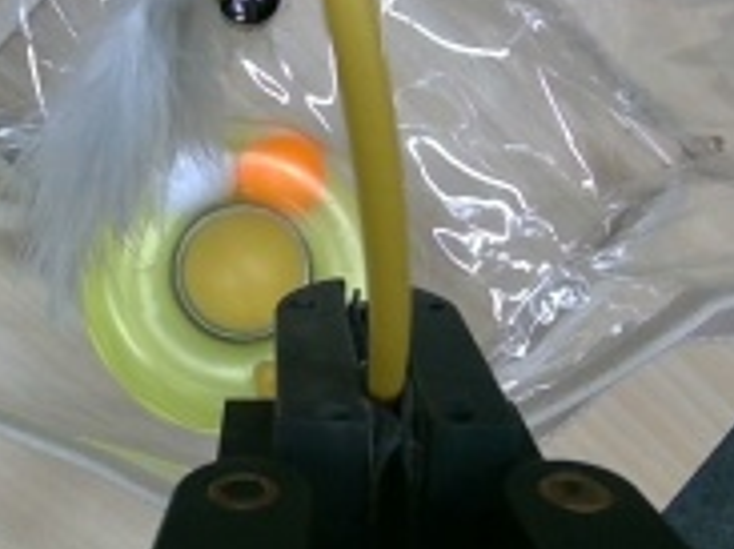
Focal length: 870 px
Input: Based on this photo, what's the distance between the spot at pixel (14, 62) and the spot at pixel (455, 138)? Use millimeters. Roughly is fine. Leave out the unit.
Output: 173
Input: Please compute the straight-line distance between the spot at pixel (707, 530) and the spot at pixel (42, 338). Use millimeters. Roughly is fine. Leave out the unit.
Output: 1086
Input: Estimate how far from the lens the spot at pixel (14, 62) is. Use millimeters. Roughly is fine. Leave out the unit.
Output: 312
Input: Say whether the spot at pixel (703, 130) sits closer to the lens than the spot at pixel (379, 218) does. True or false?
Output: False
Input: Estimate the distance between the camera and the spot at pixel (42, 338). Use millimeters. Roughly is fine. Leave out the unit.
Output: 325
Input: I want to know how far the spot at pixel (455, 138) is from the camera. Use millimeters. Roughly is fine. Leave out the unit.
Output: 358
Input: If I'm looking through this camera, how far away is the spot at pixel (707, 530)? Use millimeters. Roughly is fine. Leave out the unit.
Output: 1190
Input: From this vantage point, how far off is the spot at pixel (523, 306)? Use millimeters. Roughly is fine. Leave out the unit.
Output: 369
